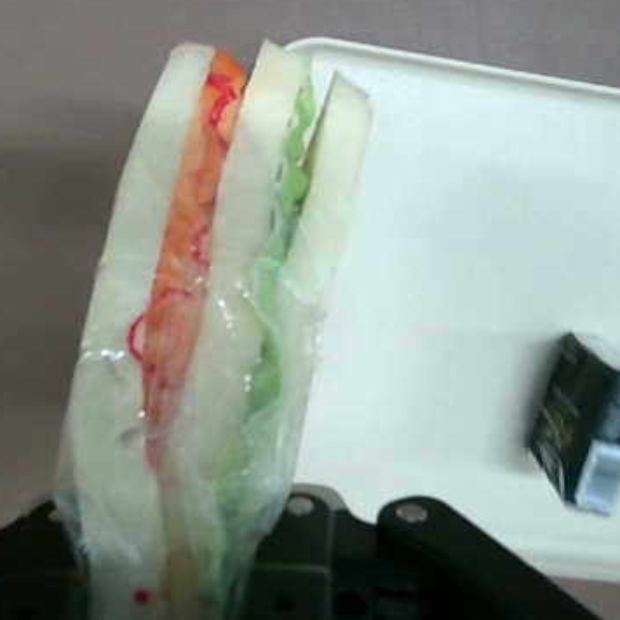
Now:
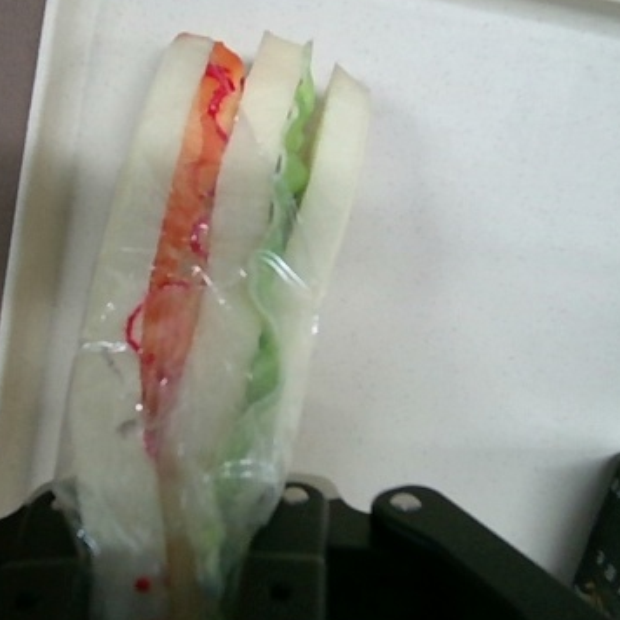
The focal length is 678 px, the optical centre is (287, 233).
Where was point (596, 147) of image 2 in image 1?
[551, 162]
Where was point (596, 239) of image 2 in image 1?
[551, 213]
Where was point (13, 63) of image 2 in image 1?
hidden
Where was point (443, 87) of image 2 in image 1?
[466, 133]
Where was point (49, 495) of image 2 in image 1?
on the gripper
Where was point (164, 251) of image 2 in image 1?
moved
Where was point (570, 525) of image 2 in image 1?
[538, 372]
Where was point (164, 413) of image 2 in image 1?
moved
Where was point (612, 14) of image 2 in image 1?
[559, 89]
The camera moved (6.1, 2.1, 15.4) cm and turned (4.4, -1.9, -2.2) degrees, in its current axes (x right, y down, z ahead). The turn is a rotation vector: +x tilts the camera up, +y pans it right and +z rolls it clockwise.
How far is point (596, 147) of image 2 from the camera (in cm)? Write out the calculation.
In image 1: (551, 162)
Lens distortion: small
With the camera's turn undone = (551, 162) rotated by (-4.4, 1.9, 2.2) degrees = (578, 224)
Parallax in y = 224 - 147 = 77 px
Pixels from centre = 224 - 233 = -9 px
Depth = (focal length * move down - pixels from centre * move ahead) / parallax = (678 * 2.1 - (-9) * 15.4) / 77 = (1423.8 - (-138.6)) / 77 = 1562.4 / 77 = 20.3 cm
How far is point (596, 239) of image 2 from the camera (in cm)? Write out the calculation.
In image 1: (551, 213)
Lens distortion: small
With the camera's turn undone = (551, 213) rotated by (-4.4, 1.9, 2.2) degrees = (577, 276)
Parallax in y = 276 - 239 = 37 px
Pixels from centre = 276 - 233 = 43 px
Depth = (focal length * move down - pixels from centre * move ahead) / parallax = (678 * 2.1 - 43 * 15.4) / 37 = (1423.8 - 662.2) / 37 = 761.6 / 37 = 20.6 cm
